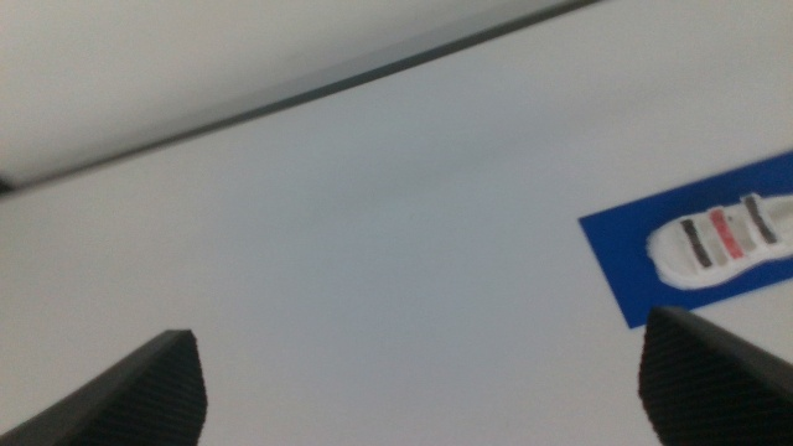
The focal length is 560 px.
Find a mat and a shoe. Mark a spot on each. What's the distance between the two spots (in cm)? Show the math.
Mat: at (620, 253), depth: about 46.4 cm
Shoe: at (726, 242), depth: about 42.9 cm
Offset across the image: about 6.8 cm
Depth offset = 46.4 - 42.9 = 3.5 cm
Distance = sqrt(offset across the image^2 + depth offset^2) = sqrt(6.8^2 + 3.5^2) = 7.6 cm
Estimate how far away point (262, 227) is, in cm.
53.0
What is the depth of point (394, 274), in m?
0.493
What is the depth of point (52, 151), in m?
0.619
